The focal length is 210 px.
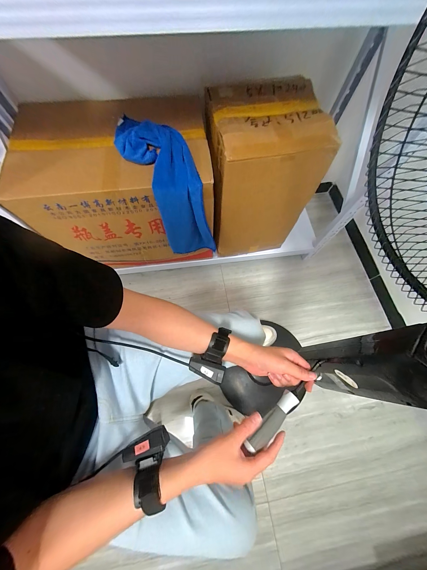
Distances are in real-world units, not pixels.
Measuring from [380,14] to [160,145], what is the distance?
50.5cm

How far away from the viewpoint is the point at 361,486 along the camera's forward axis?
32.96 inches

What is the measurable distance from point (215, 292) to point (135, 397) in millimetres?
747

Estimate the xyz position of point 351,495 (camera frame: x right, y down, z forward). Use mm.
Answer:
(553, 840, 826)

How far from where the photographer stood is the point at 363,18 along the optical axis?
323 millimetres

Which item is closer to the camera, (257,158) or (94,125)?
(257,158)

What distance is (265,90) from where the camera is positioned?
1.913 ft

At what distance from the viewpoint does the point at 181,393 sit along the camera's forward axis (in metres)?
0.924

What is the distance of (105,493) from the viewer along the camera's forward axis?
0.955 feet

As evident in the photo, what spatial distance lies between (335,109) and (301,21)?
68.4 centimetres

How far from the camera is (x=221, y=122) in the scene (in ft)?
1.789

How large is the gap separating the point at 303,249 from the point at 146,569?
4.646 ft

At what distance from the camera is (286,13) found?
0.298m

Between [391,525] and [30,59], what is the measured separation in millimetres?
2025

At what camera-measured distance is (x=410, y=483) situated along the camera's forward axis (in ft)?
2.777

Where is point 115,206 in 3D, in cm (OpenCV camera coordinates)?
(-28.7, -23.1, 60.9)

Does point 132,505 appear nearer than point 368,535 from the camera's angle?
Yes

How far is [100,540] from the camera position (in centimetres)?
27.0

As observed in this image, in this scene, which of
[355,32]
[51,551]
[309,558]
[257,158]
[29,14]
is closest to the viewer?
[51,551]

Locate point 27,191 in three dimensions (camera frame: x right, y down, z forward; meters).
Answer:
(-0.494, -0.246, 0.548)

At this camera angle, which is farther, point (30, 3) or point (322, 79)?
point (322, 79)

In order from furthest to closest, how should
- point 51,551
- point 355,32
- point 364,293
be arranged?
point 364,293 → point 355,32 → point 51,551

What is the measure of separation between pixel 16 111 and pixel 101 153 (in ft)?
1.299
